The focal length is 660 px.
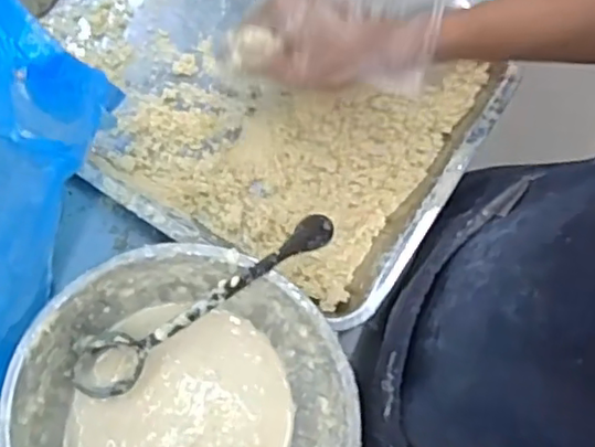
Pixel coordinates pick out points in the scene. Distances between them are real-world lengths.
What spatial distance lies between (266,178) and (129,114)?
126mm

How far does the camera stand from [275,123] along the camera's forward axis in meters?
0.54

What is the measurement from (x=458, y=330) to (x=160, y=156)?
274mm

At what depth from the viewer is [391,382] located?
416mm

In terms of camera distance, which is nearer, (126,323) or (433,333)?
(433,333)

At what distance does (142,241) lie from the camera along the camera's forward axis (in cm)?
52.3

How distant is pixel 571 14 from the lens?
0.43m

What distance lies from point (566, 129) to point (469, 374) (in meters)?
0.31

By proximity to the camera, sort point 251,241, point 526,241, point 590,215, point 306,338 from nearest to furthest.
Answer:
1. point 590,215
2. point 526,241
3. point 306,338
4. point 251,241

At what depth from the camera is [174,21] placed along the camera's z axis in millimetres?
559

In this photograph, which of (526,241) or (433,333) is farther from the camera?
(433,333)

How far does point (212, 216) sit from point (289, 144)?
0.284 feet

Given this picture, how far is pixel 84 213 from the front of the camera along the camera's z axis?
519 millimetres

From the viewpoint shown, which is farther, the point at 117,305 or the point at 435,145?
the point at 435,145

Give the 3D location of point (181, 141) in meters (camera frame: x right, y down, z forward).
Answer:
(-0.096, -0.067, 0.535)

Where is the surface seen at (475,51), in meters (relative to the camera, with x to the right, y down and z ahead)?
(0.116, -0.115, 0.463)

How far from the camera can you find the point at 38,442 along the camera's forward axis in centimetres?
43.3

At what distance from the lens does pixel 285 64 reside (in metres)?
0.47

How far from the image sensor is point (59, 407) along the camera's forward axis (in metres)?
0.47

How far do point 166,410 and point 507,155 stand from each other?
38.2cm

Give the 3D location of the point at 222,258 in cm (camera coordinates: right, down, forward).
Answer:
(-5.3, 2.5, 45.5)

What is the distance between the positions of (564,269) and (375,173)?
24.9cm

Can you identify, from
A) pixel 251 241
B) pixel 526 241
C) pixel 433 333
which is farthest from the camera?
pixel 251 241
